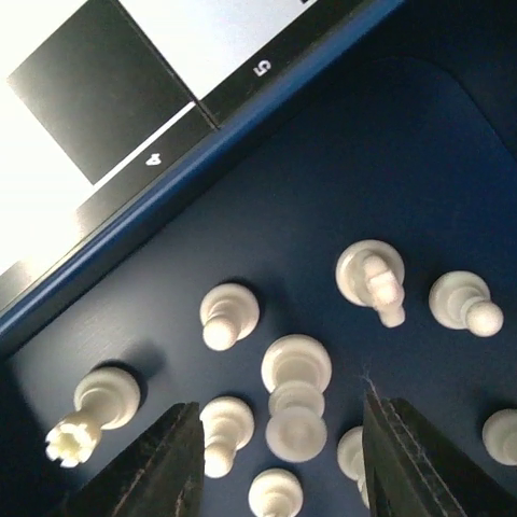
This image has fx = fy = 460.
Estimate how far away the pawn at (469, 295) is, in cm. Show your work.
Physical size ≈ 1.5 cm
Endpoints: (460, 329), (475, 275)
Size in the image = √((475 − 460)² + (329 − 275)²) = 56 px
Depth = focal length × physical size / size in the image = 460 × 1.5 / 56 = 12.3 cm
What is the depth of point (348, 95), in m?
0.118
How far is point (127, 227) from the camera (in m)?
0.069
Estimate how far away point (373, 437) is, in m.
0.088
